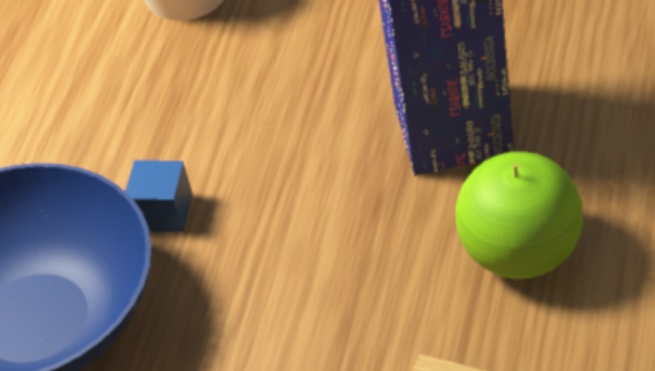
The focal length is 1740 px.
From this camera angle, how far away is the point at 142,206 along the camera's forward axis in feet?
3.770

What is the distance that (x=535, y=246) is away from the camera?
1052 millimetres

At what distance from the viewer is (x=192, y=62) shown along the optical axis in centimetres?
126.9

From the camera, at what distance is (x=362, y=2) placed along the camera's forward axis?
4.227 feet

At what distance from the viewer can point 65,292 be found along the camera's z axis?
3.733ft

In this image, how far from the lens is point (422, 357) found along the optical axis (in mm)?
1024

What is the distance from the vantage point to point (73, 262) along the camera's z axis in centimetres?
115.2

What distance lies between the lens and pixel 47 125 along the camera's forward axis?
4.088ft
